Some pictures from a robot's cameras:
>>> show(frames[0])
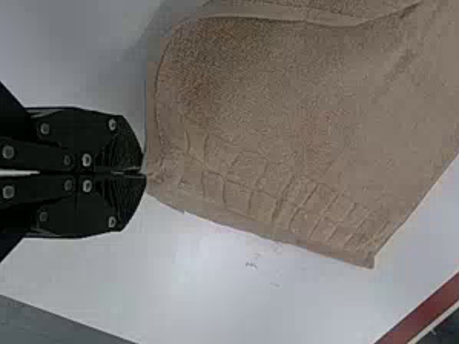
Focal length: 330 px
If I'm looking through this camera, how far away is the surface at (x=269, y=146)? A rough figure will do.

Somewhere near 292 millimeters.

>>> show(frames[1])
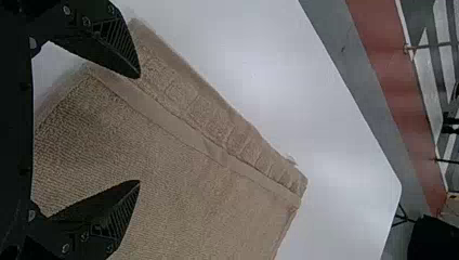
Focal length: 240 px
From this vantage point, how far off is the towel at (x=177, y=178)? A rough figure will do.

The camera is 240 millimeters from the towel at (x=177, y=178).

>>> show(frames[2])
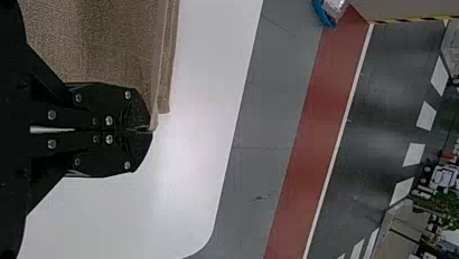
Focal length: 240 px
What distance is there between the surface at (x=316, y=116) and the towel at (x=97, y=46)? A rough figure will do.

Estimated: 2160 millimeters.

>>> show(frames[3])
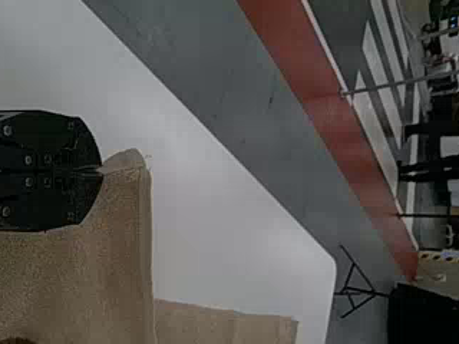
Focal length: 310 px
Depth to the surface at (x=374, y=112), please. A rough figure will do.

That's 4407 millimeters.

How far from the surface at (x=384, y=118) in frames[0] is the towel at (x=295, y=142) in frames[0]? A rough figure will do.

Around 99 millimeters.

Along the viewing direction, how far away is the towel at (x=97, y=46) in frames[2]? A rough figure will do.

247 millimeters, roughly.

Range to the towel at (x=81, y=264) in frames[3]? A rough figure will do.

301 millimeters, roughly.

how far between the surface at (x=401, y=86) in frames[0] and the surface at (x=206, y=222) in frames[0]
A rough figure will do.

Just about 227 millimeters.

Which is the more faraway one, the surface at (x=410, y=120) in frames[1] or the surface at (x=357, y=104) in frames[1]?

My answer is the surface at (x=410, y=120) in frames[1].

